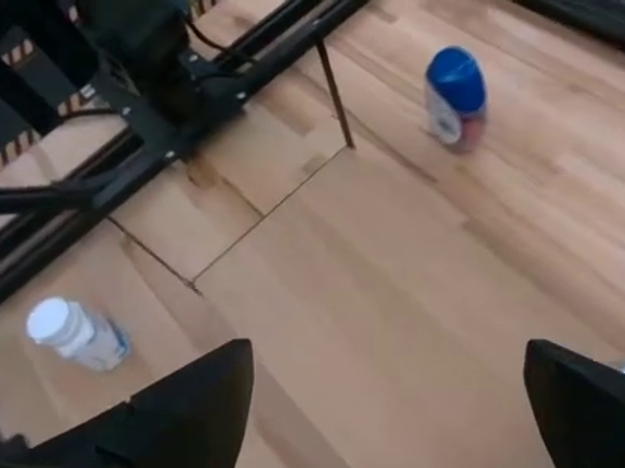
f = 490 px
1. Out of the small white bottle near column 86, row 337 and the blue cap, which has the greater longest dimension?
The small white bottle.
